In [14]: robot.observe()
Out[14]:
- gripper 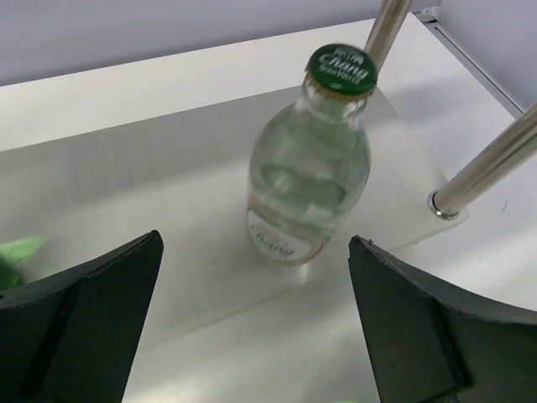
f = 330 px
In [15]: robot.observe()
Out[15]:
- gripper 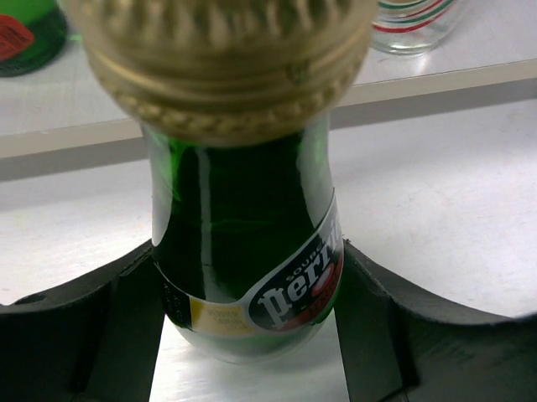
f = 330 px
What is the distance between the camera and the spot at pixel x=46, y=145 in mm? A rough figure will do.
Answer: 169 millimeters.
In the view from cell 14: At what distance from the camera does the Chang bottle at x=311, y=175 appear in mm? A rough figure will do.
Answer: 160 millimeters.
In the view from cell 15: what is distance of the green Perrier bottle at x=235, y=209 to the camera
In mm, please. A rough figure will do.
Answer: 73 millimeters.
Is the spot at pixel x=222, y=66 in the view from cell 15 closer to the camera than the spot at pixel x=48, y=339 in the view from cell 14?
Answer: Yes.
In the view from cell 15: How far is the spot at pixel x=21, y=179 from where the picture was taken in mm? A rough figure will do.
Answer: 223 millimeters.
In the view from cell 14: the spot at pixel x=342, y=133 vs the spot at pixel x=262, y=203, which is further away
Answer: The spot at pixel x=262, y=203.
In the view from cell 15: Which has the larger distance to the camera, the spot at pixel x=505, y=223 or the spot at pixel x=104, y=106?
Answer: The spot at pixel x=505, y=223.
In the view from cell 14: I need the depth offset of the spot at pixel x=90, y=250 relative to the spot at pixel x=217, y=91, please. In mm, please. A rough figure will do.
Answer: -177 millimeters.
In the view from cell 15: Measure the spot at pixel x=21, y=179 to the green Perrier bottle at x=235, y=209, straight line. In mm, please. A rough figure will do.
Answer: 221 millimeters.
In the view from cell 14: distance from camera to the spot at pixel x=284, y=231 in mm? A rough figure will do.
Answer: 190 millimeters.
